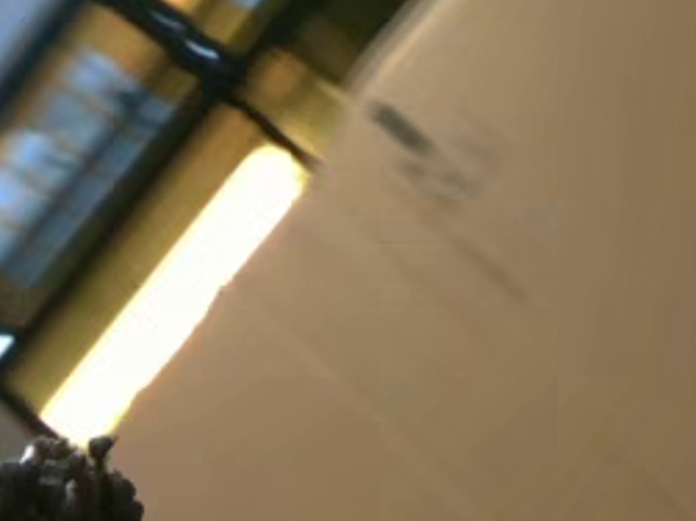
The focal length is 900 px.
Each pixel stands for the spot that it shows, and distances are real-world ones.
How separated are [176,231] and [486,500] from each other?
8.255 ft

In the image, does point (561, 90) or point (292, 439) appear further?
point (292, 439)

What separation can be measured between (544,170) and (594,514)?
33.3 centimetres

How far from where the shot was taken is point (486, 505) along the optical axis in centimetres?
89.9

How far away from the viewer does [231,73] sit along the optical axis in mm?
3170

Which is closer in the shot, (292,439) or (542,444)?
(542,444)

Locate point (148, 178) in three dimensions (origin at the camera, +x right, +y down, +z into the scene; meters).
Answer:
(-0.661, -0.290, 3.301)

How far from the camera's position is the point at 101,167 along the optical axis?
131.81 inches

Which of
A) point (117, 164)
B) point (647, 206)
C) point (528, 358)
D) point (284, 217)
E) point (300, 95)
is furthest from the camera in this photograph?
point (117, 164)

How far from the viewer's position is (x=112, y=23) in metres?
3.278

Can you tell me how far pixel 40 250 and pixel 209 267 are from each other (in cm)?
61.7

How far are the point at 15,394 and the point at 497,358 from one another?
2.902 m

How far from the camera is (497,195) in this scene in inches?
33.98

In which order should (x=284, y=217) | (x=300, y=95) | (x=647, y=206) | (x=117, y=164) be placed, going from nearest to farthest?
1. (x=647, y=206)
2. (x=284, y=217)
3. (x=300, y=95)
4. (x=117, y=164)

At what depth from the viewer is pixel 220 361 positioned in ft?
3.262

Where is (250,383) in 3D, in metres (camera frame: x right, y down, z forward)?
(-0.092, 0.124, 0.983)

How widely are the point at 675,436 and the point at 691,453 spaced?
22 millimetres

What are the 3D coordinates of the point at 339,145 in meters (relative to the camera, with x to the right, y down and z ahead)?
(-0.005, -0.116, 0.923)

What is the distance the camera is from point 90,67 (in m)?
3.319

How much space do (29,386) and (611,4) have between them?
307.7 centimetres

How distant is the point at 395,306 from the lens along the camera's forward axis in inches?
36.05

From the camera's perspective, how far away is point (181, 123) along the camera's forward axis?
3244mm

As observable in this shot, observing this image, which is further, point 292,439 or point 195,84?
point 195,84
